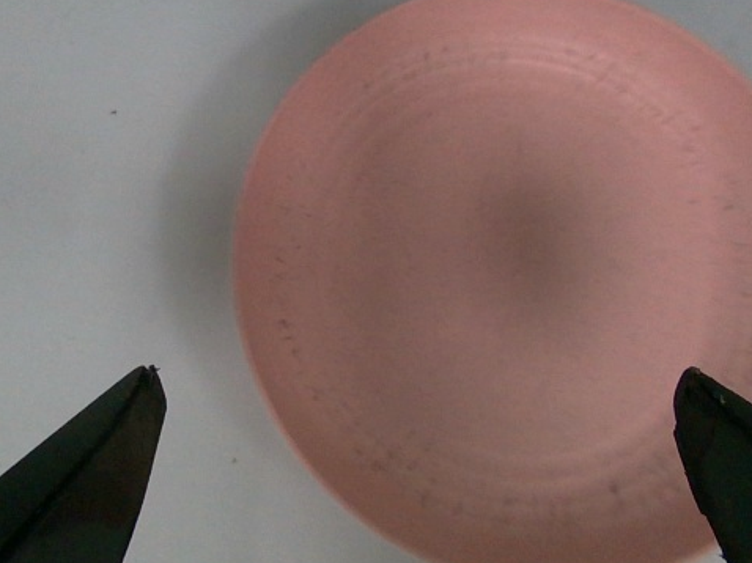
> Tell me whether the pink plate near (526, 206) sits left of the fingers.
No.
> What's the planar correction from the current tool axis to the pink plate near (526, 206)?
2.6 in right, 2.0 in down.
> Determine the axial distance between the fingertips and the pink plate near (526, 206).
6.3 in.
